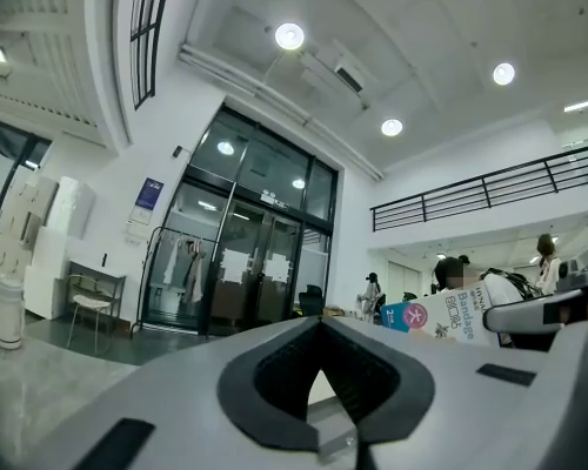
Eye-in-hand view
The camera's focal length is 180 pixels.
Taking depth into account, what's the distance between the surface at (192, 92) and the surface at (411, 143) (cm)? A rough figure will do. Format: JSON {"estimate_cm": 540}
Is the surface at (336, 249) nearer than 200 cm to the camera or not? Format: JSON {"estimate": false}
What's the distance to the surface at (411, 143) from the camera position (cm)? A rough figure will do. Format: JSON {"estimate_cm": 405}
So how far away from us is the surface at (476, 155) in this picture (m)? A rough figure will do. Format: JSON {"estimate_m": 2.53}
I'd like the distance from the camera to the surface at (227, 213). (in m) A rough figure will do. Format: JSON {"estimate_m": 3.00}
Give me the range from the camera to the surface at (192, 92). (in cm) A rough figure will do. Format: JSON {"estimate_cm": 254}
